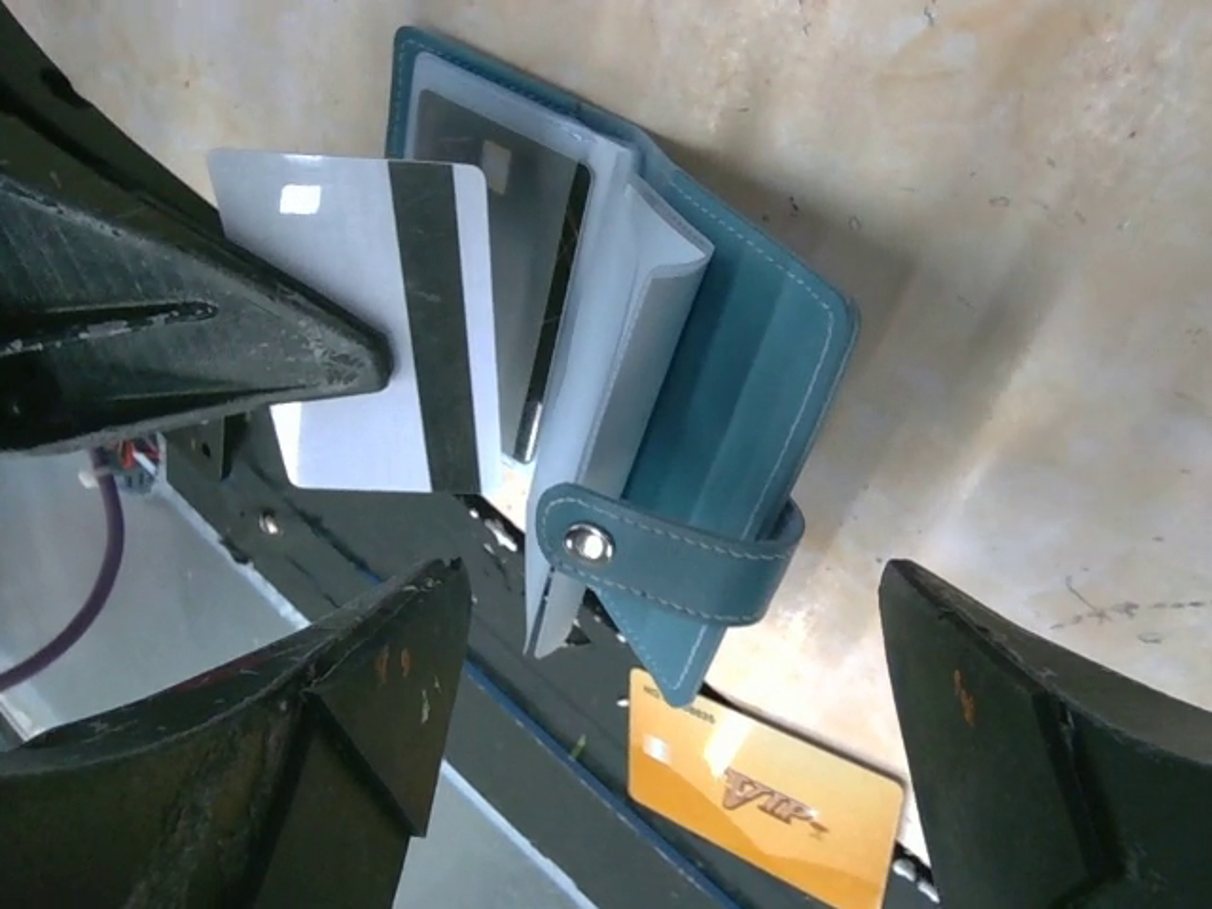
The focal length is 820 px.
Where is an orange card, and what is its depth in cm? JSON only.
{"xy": [792, 805], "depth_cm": 23.2}
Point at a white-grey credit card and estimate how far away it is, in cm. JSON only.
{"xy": [368, 226], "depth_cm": 16.9}
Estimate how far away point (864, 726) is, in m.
0.211
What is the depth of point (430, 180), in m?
0.164
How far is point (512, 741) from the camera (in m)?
0.292
